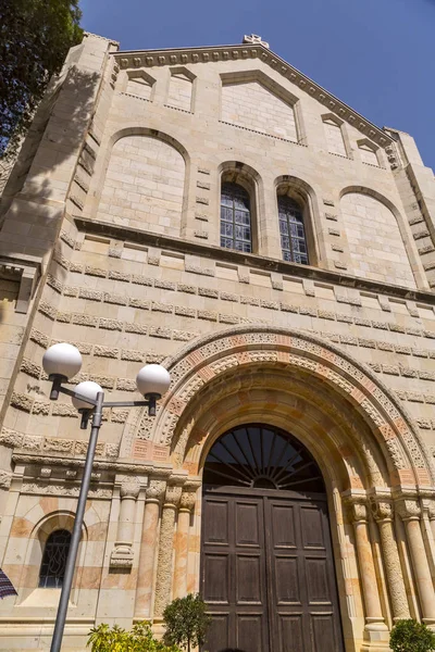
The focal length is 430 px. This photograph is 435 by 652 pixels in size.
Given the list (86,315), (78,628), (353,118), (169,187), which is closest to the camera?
(78,628)

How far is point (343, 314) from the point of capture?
9.92 metres

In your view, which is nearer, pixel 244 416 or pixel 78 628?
pixel 78 628

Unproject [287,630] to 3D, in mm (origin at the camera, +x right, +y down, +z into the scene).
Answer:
(1227, 5334, 7570)

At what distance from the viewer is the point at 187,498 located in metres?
7.54

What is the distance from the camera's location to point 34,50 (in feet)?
35.9

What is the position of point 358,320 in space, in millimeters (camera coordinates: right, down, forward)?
(3253, -138, 10000)

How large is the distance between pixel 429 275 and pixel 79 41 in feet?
38.2

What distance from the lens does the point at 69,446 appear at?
6.65 meters

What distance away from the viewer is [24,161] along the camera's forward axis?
10242 mm

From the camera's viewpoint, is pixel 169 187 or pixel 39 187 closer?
pixel 39 187

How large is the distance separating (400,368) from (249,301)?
3696 millimetres

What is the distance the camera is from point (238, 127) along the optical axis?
42.5 ft

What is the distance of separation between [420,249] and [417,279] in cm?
114

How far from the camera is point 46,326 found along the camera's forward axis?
746 centimetres

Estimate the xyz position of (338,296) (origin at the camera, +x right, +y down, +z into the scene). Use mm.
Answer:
(2858, -705, 10203)

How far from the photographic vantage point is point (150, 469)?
6.77 m

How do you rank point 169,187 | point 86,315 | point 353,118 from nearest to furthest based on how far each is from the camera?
point 86,315
point 169,187
point 353,118

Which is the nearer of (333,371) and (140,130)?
(333,371)

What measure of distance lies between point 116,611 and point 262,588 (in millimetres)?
3041

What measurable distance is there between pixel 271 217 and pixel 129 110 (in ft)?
16.2

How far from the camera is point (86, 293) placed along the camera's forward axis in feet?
26.8

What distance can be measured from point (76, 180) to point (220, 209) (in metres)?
3.61
